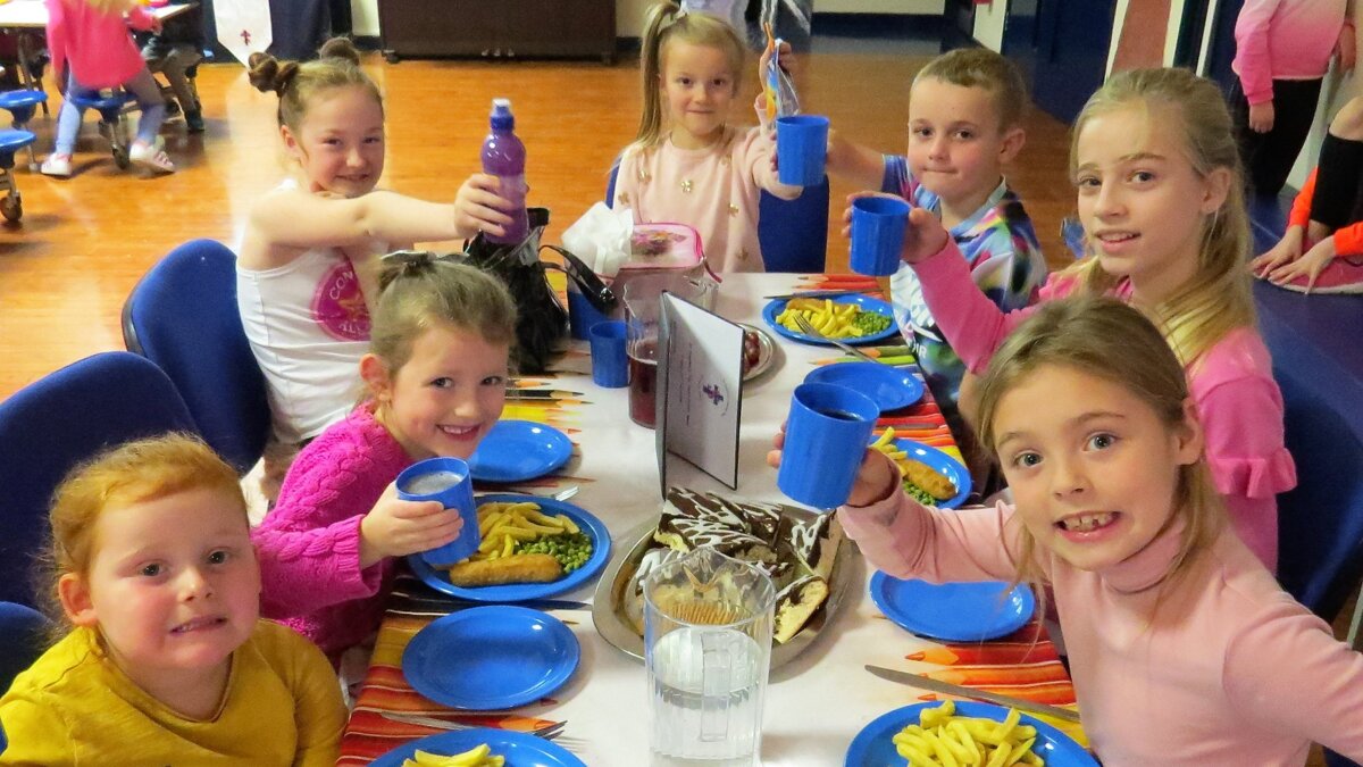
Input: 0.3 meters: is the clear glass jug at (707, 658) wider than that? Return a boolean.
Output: False
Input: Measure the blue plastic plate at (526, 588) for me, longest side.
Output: Best guess, 0.21 meters.
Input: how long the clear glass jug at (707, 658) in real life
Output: It measures roughly 0.21 meters.
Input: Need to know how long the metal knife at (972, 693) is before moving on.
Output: around 0.22 meters
